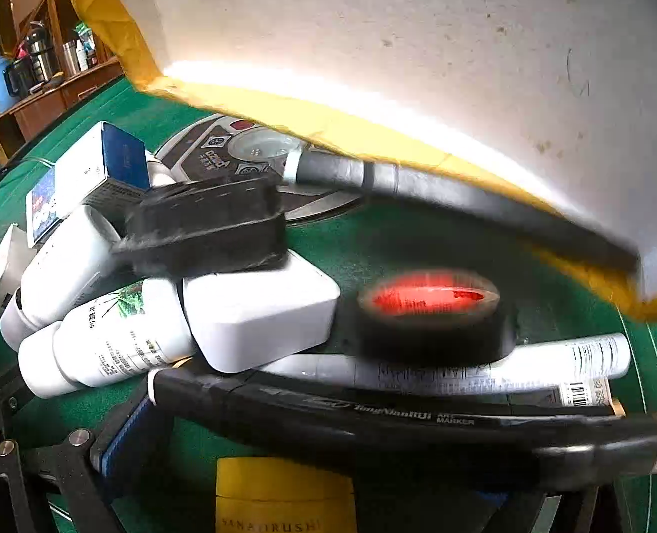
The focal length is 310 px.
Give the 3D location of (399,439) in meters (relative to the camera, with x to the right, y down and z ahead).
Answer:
(0.017, 0.038, 0.060)

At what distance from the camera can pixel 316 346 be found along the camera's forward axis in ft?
0.370

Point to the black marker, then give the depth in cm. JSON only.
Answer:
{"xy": [407, 425], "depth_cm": 6.2}

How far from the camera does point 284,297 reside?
97mm

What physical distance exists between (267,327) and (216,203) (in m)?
0.045

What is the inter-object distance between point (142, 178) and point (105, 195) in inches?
0.83

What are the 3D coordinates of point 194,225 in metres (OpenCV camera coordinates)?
(-0.044, -0.014, 0.095)

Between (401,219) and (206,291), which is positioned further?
(401,219)

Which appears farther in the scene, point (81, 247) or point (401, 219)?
point (401, 219)

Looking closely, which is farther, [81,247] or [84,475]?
[81,247]

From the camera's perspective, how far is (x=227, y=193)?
0.098 meters

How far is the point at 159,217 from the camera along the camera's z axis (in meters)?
0.095

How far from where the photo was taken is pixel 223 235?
9.5 cm

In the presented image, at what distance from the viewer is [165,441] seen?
0.091 metres

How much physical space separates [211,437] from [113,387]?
5.1cm

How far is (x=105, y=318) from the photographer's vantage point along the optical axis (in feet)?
0.282

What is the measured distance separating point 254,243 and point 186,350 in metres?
0.045

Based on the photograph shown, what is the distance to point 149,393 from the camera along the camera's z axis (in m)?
0.082
